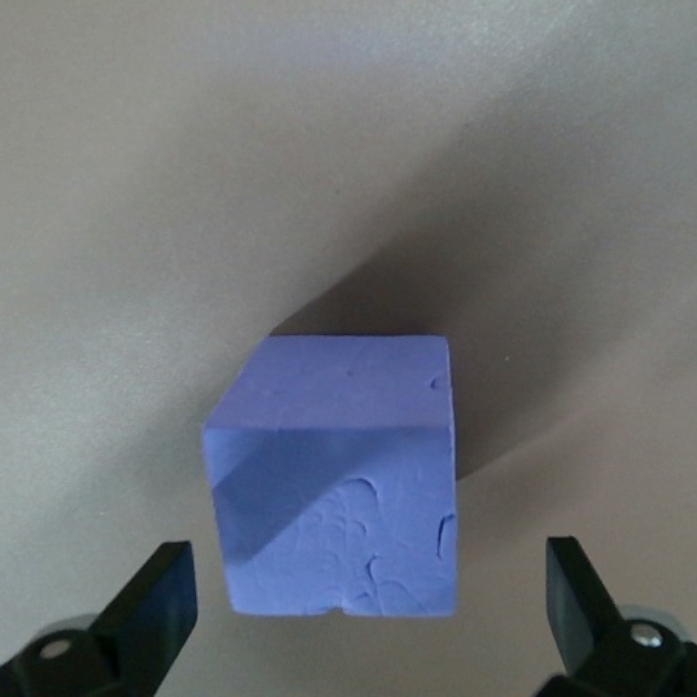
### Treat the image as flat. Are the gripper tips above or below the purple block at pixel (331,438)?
Below.

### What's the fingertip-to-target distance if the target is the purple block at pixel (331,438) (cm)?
3.9cm.

